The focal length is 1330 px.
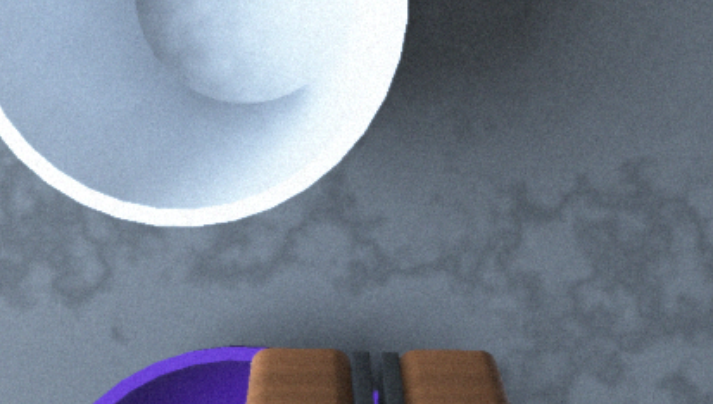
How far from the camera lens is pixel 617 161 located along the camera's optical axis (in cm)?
30.8

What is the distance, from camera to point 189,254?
1.048ft

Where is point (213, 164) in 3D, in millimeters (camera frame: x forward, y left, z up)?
(262, 28, 7)

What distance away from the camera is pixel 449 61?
307mm

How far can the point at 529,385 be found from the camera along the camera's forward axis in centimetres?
31.8

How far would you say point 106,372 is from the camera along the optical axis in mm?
326

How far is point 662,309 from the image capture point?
312 mm

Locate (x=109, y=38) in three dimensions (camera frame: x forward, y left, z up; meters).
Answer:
(0.289, 0.054, 0.036)

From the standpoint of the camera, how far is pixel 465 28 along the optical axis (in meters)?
0.31

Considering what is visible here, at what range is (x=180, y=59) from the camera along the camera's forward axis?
30.8 cm

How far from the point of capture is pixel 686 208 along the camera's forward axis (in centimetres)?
30.8
